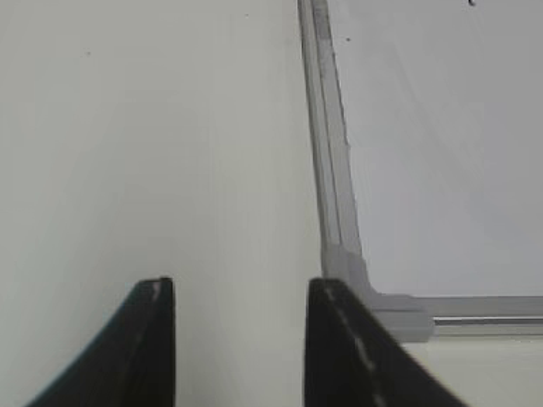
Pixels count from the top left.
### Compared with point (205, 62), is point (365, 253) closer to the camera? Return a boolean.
True

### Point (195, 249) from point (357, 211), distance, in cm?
9.5 cm.

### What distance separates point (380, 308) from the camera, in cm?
37.0 cm.

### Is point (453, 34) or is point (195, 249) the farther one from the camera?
Point (453, 34).

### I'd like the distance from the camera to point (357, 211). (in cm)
40.1 cm.

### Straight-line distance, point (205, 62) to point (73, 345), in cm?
21.0 cm.

